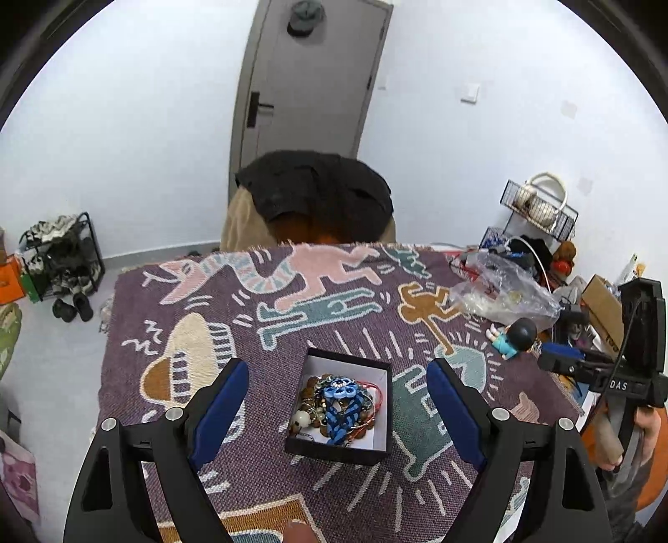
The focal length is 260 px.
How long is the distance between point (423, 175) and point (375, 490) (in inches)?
52.67

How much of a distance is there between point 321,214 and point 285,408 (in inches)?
22.84

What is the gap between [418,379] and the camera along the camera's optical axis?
0.352 metres

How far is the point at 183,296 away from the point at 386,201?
25.63 inches

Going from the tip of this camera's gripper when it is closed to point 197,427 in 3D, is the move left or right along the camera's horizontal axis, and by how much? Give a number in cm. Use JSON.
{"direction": "left", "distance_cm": 4.6}

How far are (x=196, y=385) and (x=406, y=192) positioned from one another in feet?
4.497

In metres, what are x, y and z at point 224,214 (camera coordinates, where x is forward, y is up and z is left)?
(1.588, 0.519, 0.762)

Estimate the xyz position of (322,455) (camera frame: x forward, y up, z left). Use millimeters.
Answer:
(226, -171, 14)

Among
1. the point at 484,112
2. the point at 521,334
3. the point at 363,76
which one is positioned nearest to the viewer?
the point at 521,334

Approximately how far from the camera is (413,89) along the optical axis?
42.13 inches

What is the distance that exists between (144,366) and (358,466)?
301 mm

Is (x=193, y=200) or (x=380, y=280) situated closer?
(x=380, y=280)

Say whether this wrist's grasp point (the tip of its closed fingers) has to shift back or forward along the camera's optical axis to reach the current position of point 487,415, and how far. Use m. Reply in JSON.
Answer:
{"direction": "back", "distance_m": 0.058}

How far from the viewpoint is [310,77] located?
1175 mm

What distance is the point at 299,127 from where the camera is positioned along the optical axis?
139.4 cm

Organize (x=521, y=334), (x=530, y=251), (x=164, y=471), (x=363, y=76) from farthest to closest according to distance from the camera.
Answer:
1. (x=363, y=76)
2. (x=530, y=251)
3. (x=521, y=334)
4. (x=164, y=471)

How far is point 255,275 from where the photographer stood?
46.1 centimetres

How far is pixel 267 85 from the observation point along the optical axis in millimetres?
1117

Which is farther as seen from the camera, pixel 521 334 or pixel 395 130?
pixel 395 130

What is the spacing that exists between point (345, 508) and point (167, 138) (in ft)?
5.656

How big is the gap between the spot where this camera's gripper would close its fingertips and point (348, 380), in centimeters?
17.8

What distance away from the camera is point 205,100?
102.4 cm

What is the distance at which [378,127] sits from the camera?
140.6 cm

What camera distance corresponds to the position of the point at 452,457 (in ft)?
0.842

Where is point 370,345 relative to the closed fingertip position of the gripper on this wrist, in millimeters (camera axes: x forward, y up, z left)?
(259, -50, -53)

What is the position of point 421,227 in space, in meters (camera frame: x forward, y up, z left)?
(1.272, 0.329, -0.450)

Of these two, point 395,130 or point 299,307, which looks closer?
point 299,307
